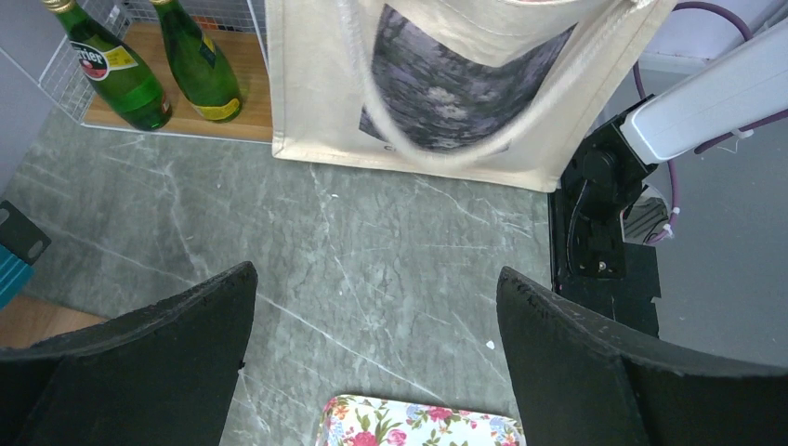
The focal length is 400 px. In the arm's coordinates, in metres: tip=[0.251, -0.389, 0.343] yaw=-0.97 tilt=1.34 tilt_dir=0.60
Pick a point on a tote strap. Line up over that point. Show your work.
Tote strap: pixel (436, 162)
Where the gripper would land: (384, 371)
Gap right in the image ≈ 0.056 m
Gap up in the image ≈ 0.227 m
Image right, in the arm's axes = (cos(yaw), sin(yaw)) = (cos(-0.97), sin(-0.97)) = (0.565, -0.825)
Image up, in the arm's axes = (-sin(yaw), cos(yaw)) = (0.825, 0.565)
Move = gap right · image right + gap up · image up = 0.056 · (0.565, -0.825) + 0.227 · (0.825, 0.565) = (0.219, 0.082) m
Target = tip + move = (0.251, -0.389) + (0.219, 0.082) = (0.470, -0.307) m
Distance to move = √(0.219² + 0.082²) = 0.234 m
Lined up to begin with (within 0.02 m)? 0.234 ≥ 0.02, so no
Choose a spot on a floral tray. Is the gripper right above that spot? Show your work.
Floral tray: pixel (362, 422)
Where the gripper would land: (384, 371)
Gap right in the image ≈ -0.021 m
Gap up in the image ≈ -0.051 m
Image right, in the arm's axes = (cos(yaw), sin(yaw)) = (cos(-0.97), sin(-0.97)) = (0.565, -0.825)
Image up, in the arm's axes = (-sin(yaw), cos(yaw)) = (0.825, 0.565)
Move = gap right · image right + gap up · image up = -0.021 · (0.565, -0.825) + (-0.051) · (0.825, 0.565) = (-0.054, -0.011) m
Target = tip + move = (0.251, -0.389) + (-0.054, -0.011) = (0.197, -0.400) m
Distance to move = √((-0.054)² + (-0.011)²) = 0.055 m
Lined up (within 0.02 m)? 0.055 ≥ 0.02, so no
